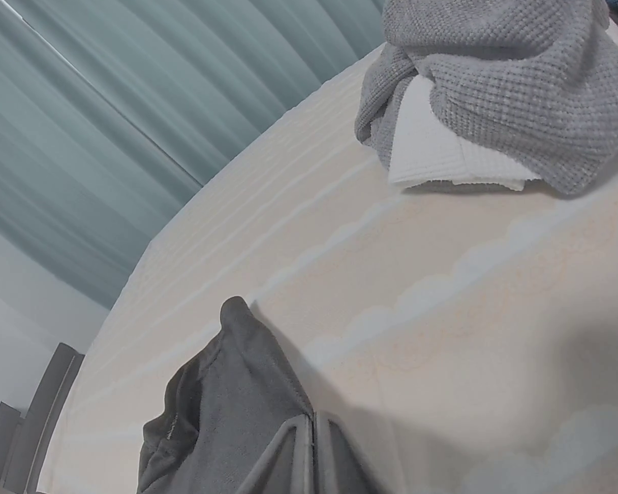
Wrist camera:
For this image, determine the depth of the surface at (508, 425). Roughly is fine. 0.06 meters
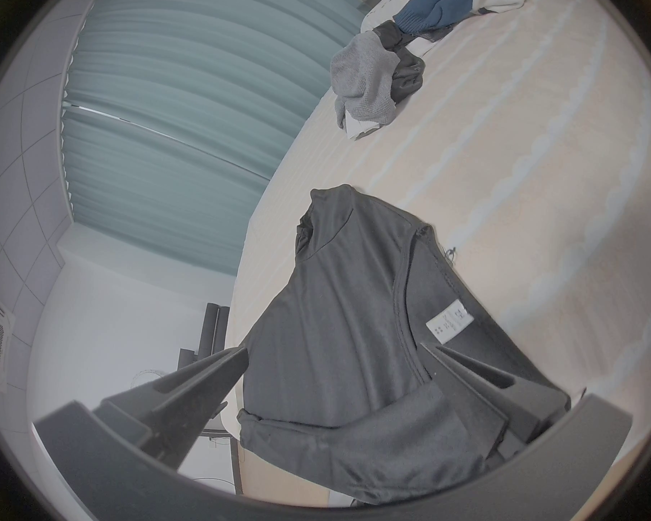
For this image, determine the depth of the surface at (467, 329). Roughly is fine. 0.11 meters
